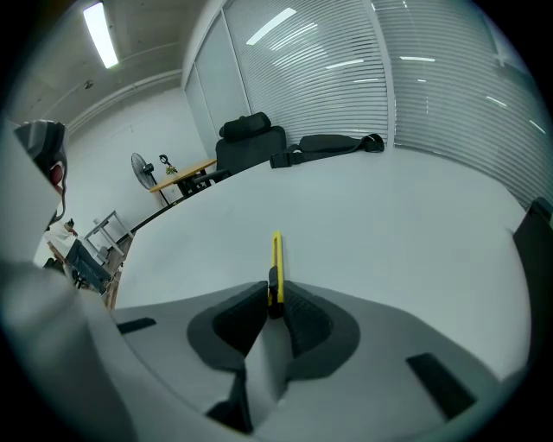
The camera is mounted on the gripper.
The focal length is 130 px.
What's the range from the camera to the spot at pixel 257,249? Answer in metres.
Approximately 0.162 metres

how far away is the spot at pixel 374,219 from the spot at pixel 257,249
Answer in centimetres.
Approximately 16.2 centimetres

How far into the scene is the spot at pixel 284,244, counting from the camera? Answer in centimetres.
Approximately 15.9 centimetres

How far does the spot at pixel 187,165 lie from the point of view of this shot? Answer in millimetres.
Approximately 2410 millimetres

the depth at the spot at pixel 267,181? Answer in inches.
Approximately 13.4 inches

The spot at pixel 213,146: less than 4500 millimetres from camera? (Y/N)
Y

